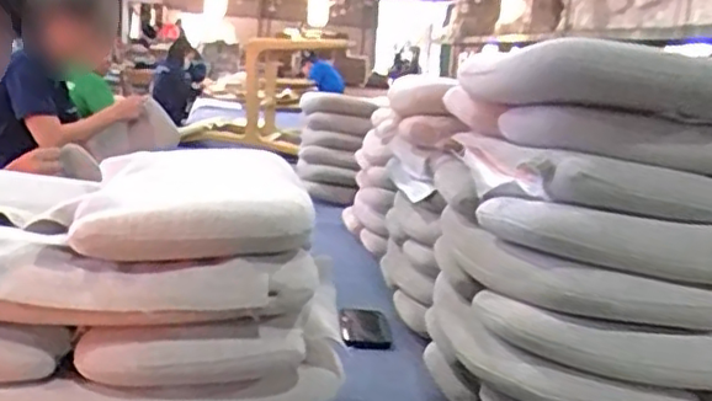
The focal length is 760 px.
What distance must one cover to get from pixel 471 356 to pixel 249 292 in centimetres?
36.0

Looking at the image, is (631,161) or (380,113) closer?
(631,161)

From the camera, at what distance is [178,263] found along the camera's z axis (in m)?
0.617

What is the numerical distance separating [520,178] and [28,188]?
57.6 centimetres

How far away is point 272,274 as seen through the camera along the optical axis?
62.8 cm

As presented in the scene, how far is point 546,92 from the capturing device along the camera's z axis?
2.643ft

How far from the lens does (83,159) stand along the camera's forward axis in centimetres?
142.3

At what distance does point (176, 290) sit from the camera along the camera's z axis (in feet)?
2.000

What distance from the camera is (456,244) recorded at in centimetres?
97.5

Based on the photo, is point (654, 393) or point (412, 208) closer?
point (654, 393)

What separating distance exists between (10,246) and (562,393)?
526 mm

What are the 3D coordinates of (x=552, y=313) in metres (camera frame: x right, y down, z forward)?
(0.194, 0.112, 0.754)

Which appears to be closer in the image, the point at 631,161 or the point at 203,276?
the point at 203,276

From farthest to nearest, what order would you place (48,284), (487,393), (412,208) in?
(412,208) → (487,393) → (48,284)

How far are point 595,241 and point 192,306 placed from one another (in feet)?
1.254

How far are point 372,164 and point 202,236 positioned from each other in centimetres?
121.2

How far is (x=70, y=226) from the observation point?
0.626 m

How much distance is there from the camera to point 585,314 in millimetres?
741

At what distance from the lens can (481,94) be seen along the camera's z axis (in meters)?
0.946

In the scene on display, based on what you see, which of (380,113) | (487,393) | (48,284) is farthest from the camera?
(380,113)

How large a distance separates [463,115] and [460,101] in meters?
0.020

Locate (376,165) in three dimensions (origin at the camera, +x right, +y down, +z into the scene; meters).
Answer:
(0.047, -0.081, 1.759)

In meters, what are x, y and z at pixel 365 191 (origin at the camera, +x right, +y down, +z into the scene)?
(0.022, -0.022, 1.852)
